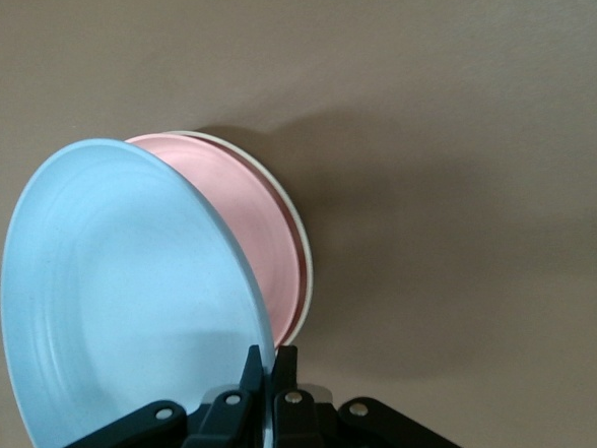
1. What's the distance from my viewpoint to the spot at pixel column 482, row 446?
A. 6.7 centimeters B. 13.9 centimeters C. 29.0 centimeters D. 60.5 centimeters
C.
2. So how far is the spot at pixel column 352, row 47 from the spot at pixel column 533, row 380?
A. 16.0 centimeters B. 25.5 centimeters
B.
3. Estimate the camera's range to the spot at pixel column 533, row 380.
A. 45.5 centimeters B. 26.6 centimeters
B.
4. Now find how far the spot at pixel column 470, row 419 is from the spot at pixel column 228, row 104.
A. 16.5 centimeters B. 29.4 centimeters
B.
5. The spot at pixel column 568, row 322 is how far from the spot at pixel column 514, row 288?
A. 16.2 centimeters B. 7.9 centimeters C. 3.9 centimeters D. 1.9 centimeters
C.
